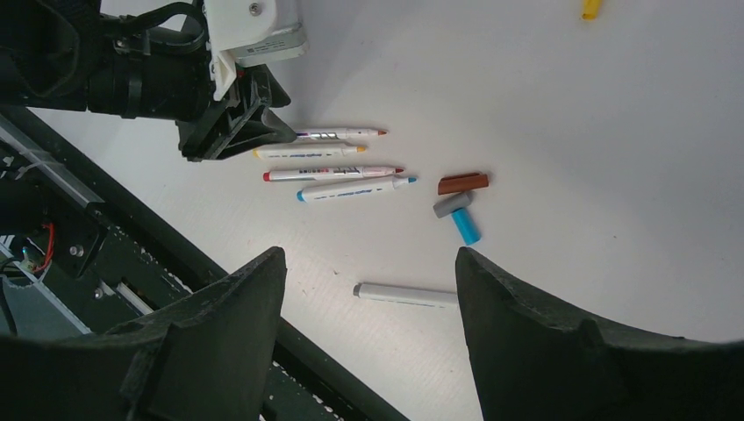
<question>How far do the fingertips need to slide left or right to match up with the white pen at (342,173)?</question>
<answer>Left by 2.7 cm</answer>
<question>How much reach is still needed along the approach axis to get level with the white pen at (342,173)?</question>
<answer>16.0 cm</answer>
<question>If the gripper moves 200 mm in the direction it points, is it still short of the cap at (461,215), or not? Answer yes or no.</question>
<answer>No</answer>
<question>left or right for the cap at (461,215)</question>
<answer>Right</answer>
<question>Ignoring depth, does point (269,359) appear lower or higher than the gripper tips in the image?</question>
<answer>Lower</answer>
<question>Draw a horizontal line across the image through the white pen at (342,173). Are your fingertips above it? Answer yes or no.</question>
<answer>No</answer>
